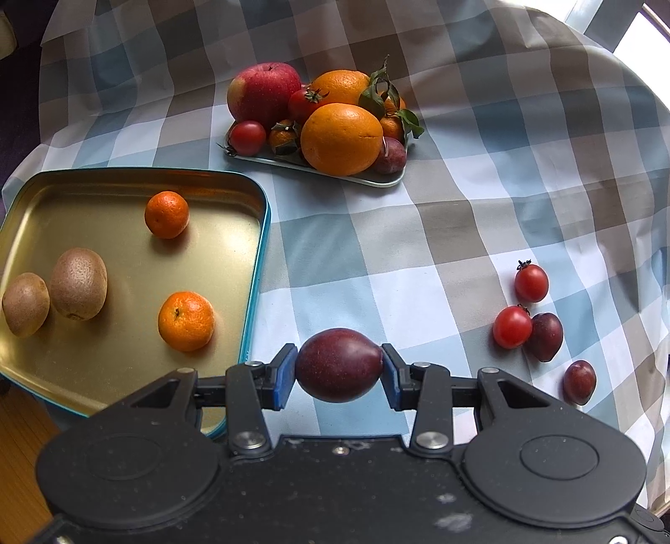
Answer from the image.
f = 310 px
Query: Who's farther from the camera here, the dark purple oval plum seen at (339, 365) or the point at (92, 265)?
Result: The point at (92, 265).
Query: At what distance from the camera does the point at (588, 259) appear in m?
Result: About 0.299 metres.
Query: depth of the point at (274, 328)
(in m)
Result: About 0.223 metres.
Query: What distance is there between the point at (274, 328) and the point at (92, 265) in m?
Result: About 0.155 metres.
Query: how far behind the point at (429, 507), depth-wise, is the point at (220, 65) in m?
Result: About 0.290 metres.
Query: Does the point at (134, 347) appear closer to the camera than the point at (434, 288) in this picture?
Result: Yes.
